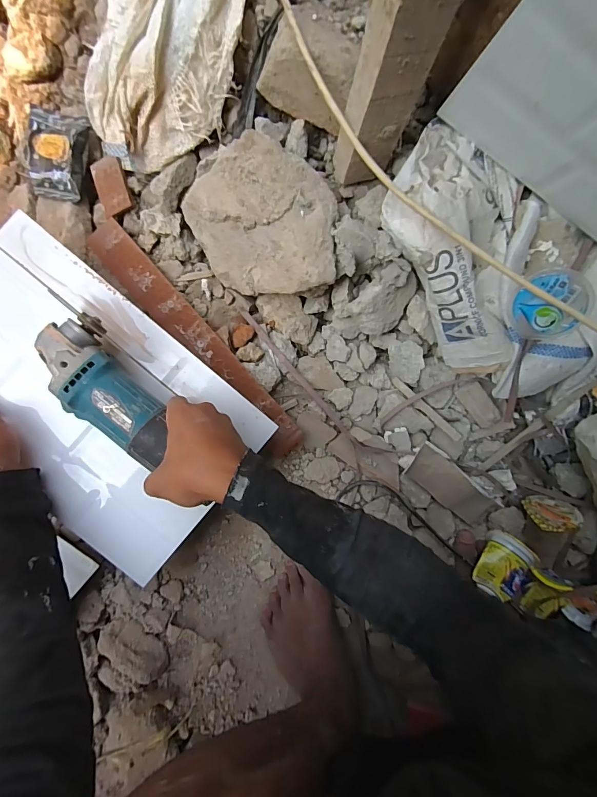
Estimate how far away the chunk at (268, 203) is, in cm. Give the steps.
Endpoints: (252, 130), (252, 296)
Real span: about 21.1 cm
Span in pixels = 296 - 130 = 166 px
Focal length: about 370 px
Distance = focal length * real span / span in pixels = 370 * 21.1 / 166 = 47.0 cm
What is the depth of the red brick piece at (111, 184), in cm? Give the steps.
Endpoints: (103, 157), (120, 216)
Real span: about 8.4 cm
Span in pixels = sqrt((120 - 103)^2 + (216 - 157)^2) = 61 px
Distance = focal length * real span / span in pixels = 370 * 8.4 / 61 = 51.0 cm
